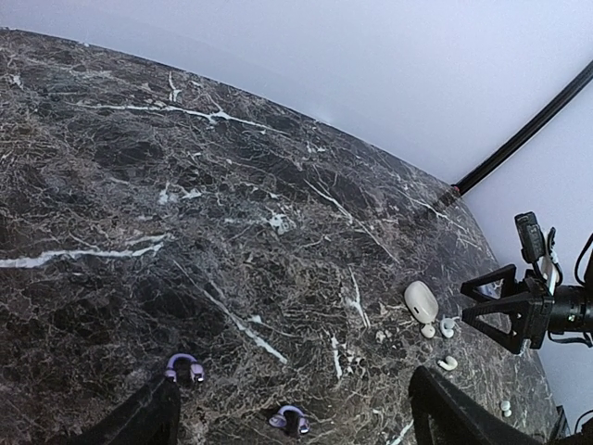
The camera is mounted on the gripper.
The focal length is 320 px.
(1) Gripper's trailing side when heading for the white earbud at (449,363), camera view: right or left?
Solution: Left.
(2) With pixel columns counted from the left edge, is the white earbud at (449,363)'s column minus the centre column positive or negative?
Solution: Positive.
